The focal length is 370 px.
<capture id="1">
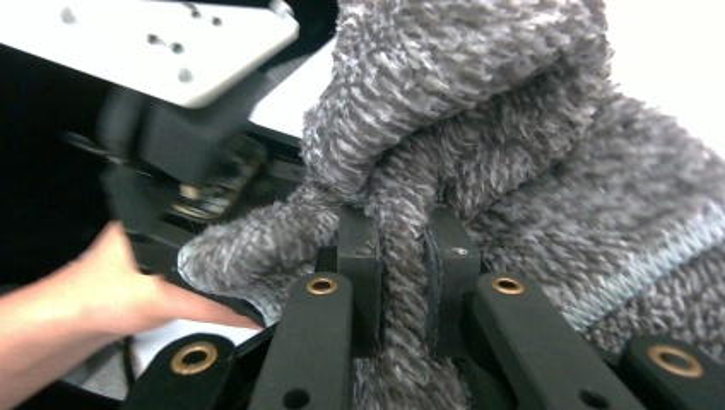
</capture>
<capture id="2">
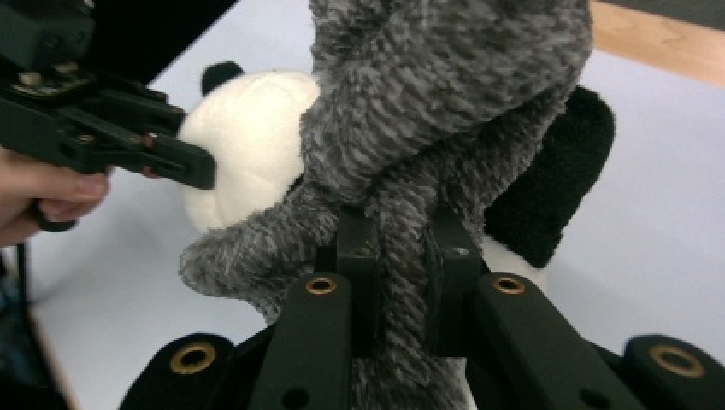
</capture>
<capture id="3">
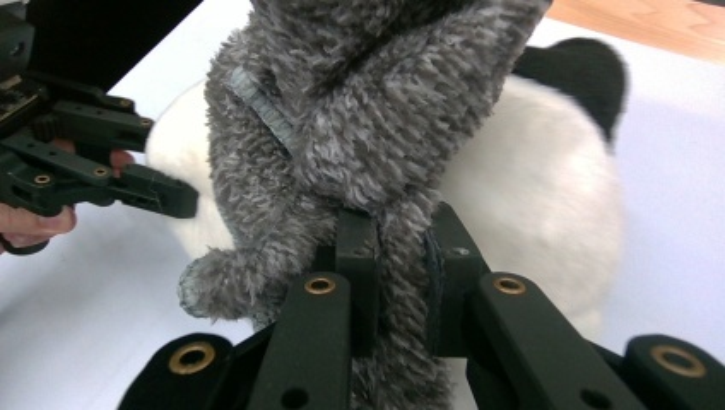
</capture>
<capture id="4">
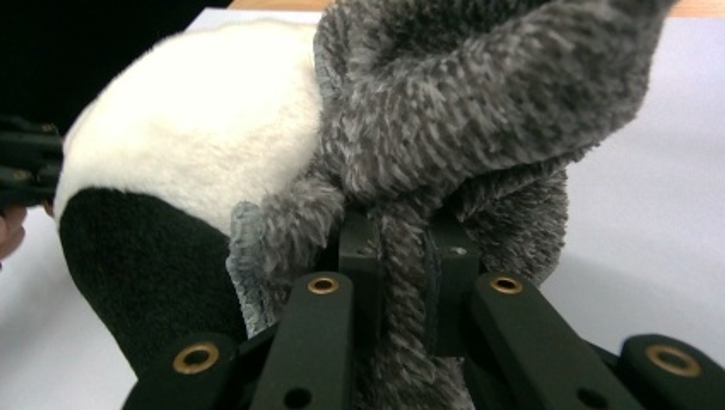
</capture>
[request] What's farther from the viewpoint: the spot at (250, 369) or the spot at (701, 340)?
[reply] the spot at (701, 340)
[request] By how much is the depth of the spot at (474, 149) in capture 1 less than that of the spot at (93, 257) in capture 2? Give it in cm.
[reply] 27.7 cm
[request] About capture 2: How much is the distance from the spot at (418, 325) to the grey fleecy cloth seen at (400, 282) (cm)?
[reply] 1.0 cm
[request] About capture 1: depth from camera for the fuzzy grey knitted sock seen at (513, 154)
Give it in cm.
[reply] 9.3 cm
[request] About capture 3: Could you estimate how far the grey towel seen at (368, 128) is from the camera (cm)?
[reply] 8.2 cm
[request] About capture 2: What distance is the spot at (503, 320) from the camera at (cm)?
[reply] 6.0 cm
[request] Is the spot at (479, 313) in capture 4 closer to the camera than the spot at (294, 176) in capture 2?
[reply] yes
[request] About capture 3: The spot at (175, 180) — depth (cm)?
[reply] 19.4 cm
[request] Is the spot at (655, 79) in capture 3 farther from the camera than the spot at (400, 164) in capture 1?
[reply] yes
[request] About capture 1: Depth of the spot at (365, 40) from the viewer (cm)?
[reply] 8.1 cm
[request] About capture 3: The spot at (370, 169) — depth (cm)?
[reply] 8.5 cm
